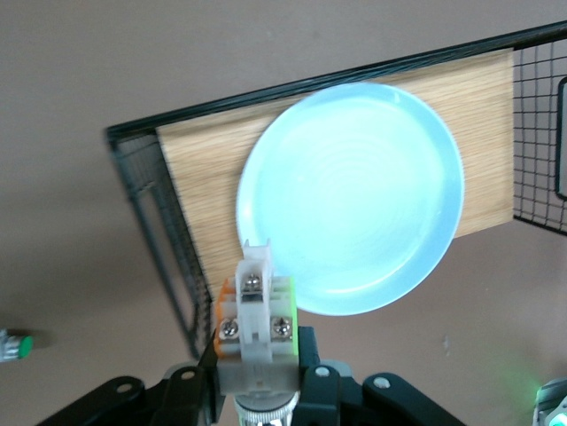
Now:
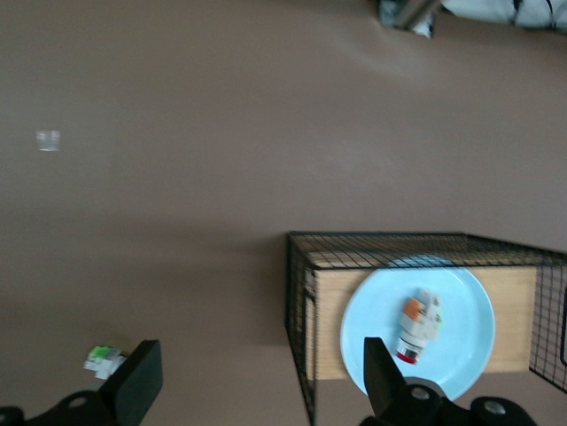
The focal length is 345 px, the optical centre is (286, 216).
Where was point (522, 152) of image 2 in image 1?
out of view
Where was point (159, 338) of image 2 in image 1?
[51, 300]
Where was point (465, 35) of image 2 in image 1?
out of view
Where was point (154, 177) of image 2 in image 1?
out of view
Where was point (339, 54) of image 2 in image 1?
out of view
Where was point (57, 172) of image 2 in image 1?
out of view
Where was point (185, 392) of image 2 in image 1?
[112, 351]
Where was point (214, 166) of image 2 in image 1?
[23, 43]
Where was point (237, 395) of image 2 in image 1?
[177, 337]
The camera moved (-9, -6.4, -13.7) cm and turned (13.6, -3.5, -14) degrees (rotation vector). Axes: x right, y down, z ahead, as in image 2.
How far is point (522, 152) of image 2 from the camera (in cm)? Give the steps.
Match in image 1: out of view, so can't triangulate
Estimated depth ≈ 57.3 cm
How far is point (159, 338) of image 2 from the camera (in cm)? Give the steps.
Match in image 1: (51, 300)
Lens distortion: small
Corrected for the turn = (51, 300) rotated by (-13.6, 3.5, 14) degrees = (43, 326)
Disparity in x = 43 − 159 = -116 px
Pixels from centre = 43 − 286 = -243 px
Depth = (focal length × move right − pixels from centre × move ahead) / disparity = (345 × (-9) − (-243) × (-13.7)) / (-116) = (-3105 − 3329.1) / (-116) = -6434.1 / (-116) = 55.5 cm
